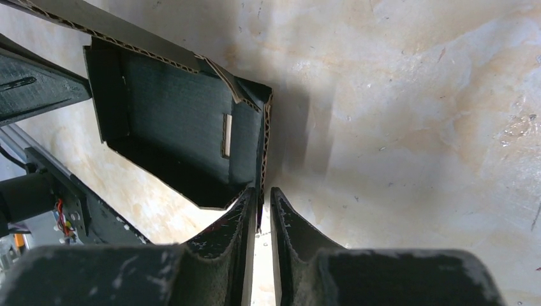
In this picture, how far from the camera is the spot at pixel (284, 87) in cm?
14.4
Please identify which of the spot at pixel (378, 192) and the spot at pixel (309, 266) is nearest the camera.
spot at pixel (309, 266)
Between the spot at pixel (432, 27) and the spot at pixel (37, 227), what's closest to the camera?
spot at pixel (432, 27)
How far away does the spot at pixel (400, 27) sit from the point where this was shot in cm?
10.6
